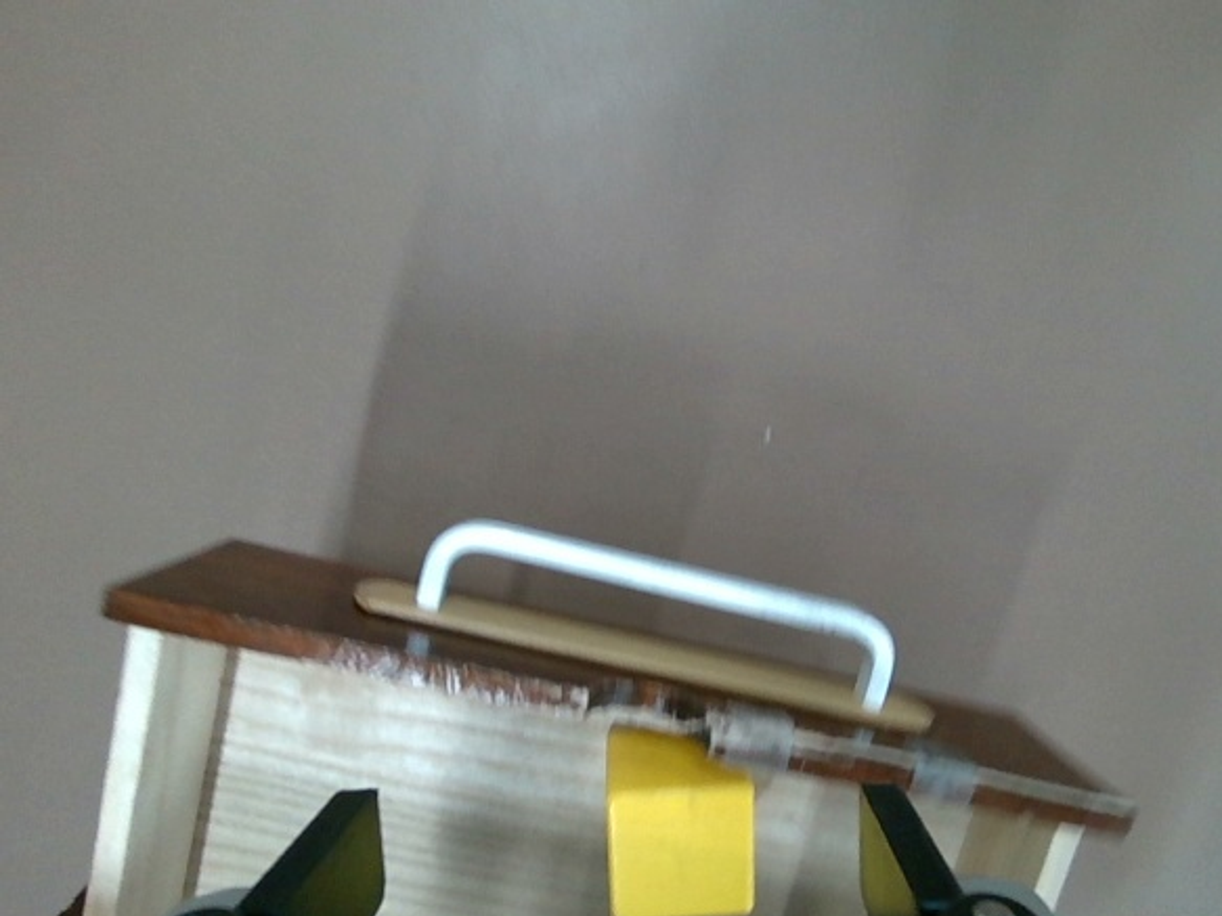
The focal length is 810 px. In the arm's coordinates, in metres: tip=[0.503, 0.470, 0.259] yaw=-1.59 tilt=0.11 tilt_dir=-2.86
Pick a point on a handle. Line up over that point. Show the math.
Handle: at (663, 577)
Where the gripper would land: (632, 511)
Error right in the image ≈ 0.012 m
Error up in the image ≈ 0.011 m (measured parallel to the ground, though from here the point appears below the landing spot)
Image right, in the arm's axes = (cos(yaw), sin(yaw)) = (cos(-1.59), sin(-1.59)) = (-0.019, -1.000)
Image up, in the arm's axes = (-sin(yaw), cos(yaw)) = (1.000, -0.019)
Move = error right × image right + error up × image up = 0.012 × (-0.019, -1.000) + 0.011 × (1.000, -0.019) = (0.011, -0.012) m
Goal = tip + move = (0.503, 0.470) + (0.011, -0.012) = (0.514, 0.458) m
Distance to move = √(0.011² + (-0.012)²) = 0.016 m
Lined up already (within 0.02 m)? 0.016 < 0.02, so yes
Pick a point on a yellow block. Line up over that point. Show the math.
Yellow block: at (678, 808)
Where the gripper would land: (632, 511)
Error right in the image ≈ 0.014 m
Error up in the image ≈ -0.057 m
Image right, in the arm's axes = (cos(yaw), sin(yaw)) = (cos(-1.59), sin(-1.59)) = (-0.019, -1.000)
Image up, in the arm's axes = (-sin(yaw), cos(yaw)) = (1.000, -0.019)
Move = error right × image right + error up × image up = 0.014 × (-0.019, -1.000) + (-0.057) × (1.000, -0.019) = (-0.057, -0.013) m
Goal = tip + move = (0.503, 0.470) + (-0.057, -0.013) = (0.446, 0.457) m
Distance to move = √((-0.057)² + (-0.013)²) = 0.058 m
Lined up already (within 0.02 m)? 0.058 ≥ 0.02, so no
